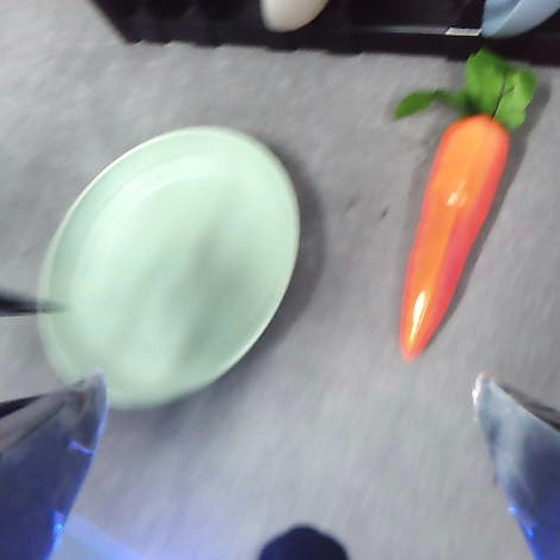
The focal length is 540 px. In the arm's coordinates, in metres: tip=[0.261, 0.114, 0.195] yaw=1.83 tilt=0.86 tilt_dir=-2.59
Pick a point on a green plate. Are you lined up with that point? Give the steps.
Green plate: pixel (170, 263)
Spot straight below the gripper: (397, 471)
Gap right in the image ≈ -0.154 m
Gap up in the image ≈ 0.147 m
Image right, in the arm's axes = (cos(yaw), sin(yaw)) = (cos(1.83), sin(1.83)) = (-0.256, 0.967)
Image up, in the arm's axes = (-sin(yaw), cos(yaw)) = (-0.967, -0.256)
Move = gap right × image right + gap up × image up = -0.154 × (-0.256, 0.967) + 0.147 × (-0.967, -0.256) = (-0.103, -0.187) m
Target = tip + move = (0.261, 0.114) + (-0.103, -0.187) = (0.158, -0.073) m
Distance to move = √((-0.103)² + (-0.187)²) = 0.213 m
Lined up (within 0.02 m)? 0.213 ≥ 0.02, so no
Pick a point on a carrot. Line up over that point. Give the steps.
Carrot: pixel (469, 164)
Spot straight below the gripper: (397, 471)
Gap right in the image ≈ 0.058 m
Gap up in the image ≈ 0.160 m
Image right, in the arm's axes = (cos(yaw), sin(yaw)) = (cos(1.83), sin(1.83)) = (-0.256, 0.967)
Image up, in the arm's axes = (-sin(yaw), cos(yaw)) = (-0.967, -0.256)
Move = gap right × image right + gap up × image up = 0.058 × (-0.256, 0.967) + 0.160 × (-0.967, -0.256) = (-0.170, 0.015) m
Target = tip + move = (0.261, 0.114) + (-0.170, 0.015) = (0.091, 0.129) m
Distance to move = √((-0.170)² + 0.015²) = 0.171 m
Lined up before the move (within 0.02 m)? 0.171 ≥ 0.02, so no
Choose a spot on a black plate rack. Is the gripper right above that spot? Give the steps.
Black plate rack: pixel (402, 26)
Spot straight below the gripper: (397, 471)
Gap right in the image ≈ 0.029 m
Gap up in the image ≈ 0.288 m
Image right, in the arm's axes = (cos(yaw), sin(yaw)) = (cos(1.83), sin(1.83)) = (-0.256, 0.967)
Image up, in the arm's axes = (-sin(yaw), cos(yaw)) = (-0.967, -0.256)
Move = gap right × image right + gap up × image up = 0.029 × (-0.256, 0.967) + 0.288 × (-0.967, -0.256) = (-0.286, -0.046) m
Target = tip + move = (0.261, 0.114) + (-0.286, -0.046) = (-0.025, 0.068) m
Distance to move = √((-0.286)² + (-0.046)²) = 0.290 m
Lined up (within 0.02 m)? 0.290 ≥ 0.02, so no
